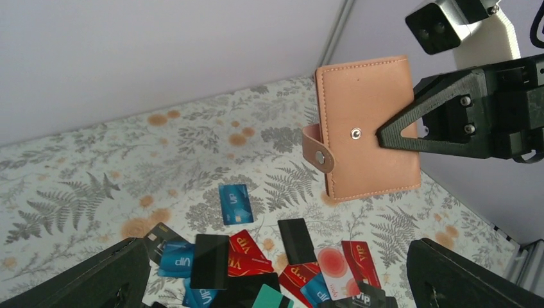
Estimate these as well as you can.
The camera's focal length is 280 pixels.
Prompt: Suppose the image is mirrored so that its left and right trade places. Is the blue VIP card located at (178,253) then on the right or left side?
Response: right

Prompt: To tow the blue VIP card located at (178,253) toward the nearer side edge of the picture, do you pull it right?
Response: no

